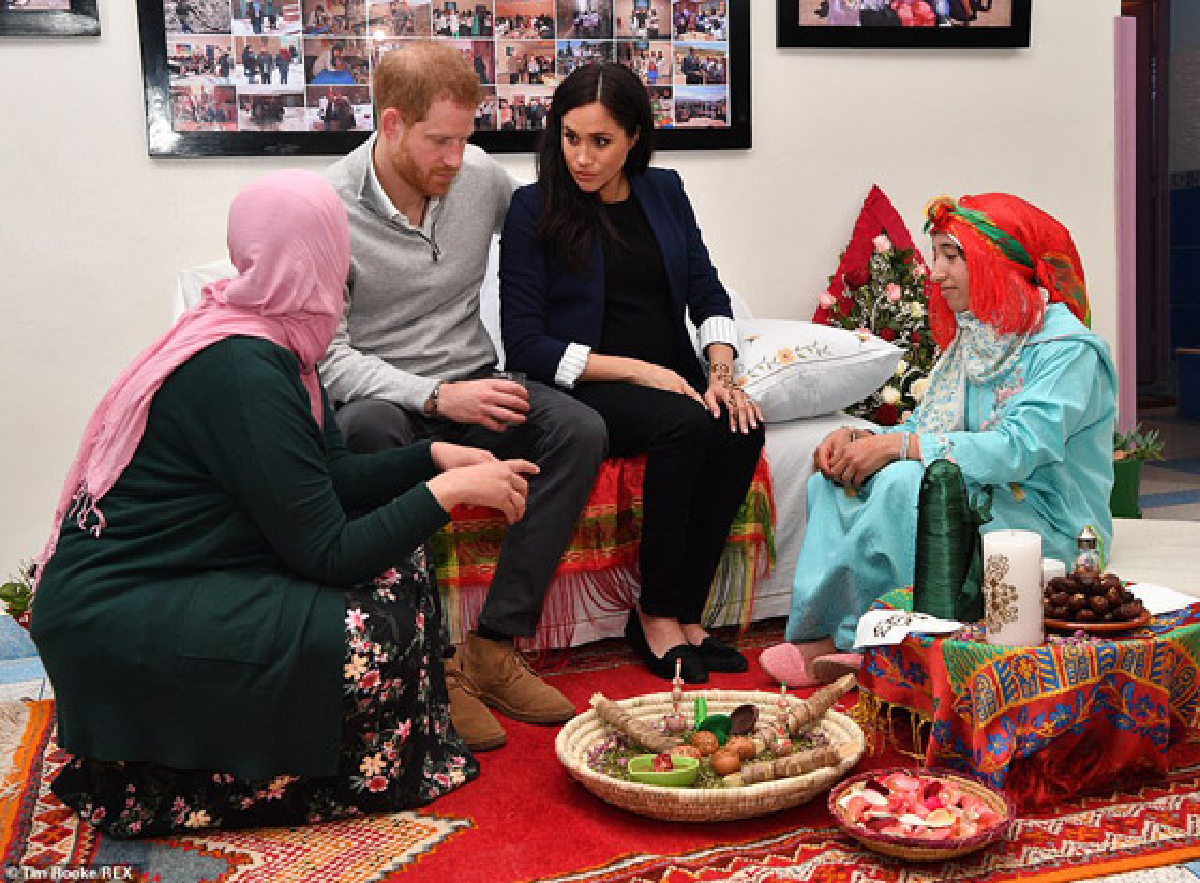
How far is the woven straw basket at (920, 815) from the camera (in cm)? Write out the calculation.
Edge pixels: (827, 807), (1013, 816)
Physical span ≈ 26.2 cm
Apparent span = √((1013 − 827)² + (816 − 807)²) = 186 px
Focal length ≈ 1290 px
Depth = focal length × physical span ÷ apparent span = 1290 × 26.2 ÷ 186 = 181.7 cm
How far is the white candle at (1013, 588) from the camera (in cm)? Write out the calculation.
Edge pixels: (1013, 529), (1014, 647)
Physical span ≈ 18.5 cm
Apparent span = √((1014 − 1013)² + (647 − 529)²) = 118 px
Depth = focal length × physical span ÷ apparent span = 1290 × 18.5 ÷ 118 = 202.2 cm
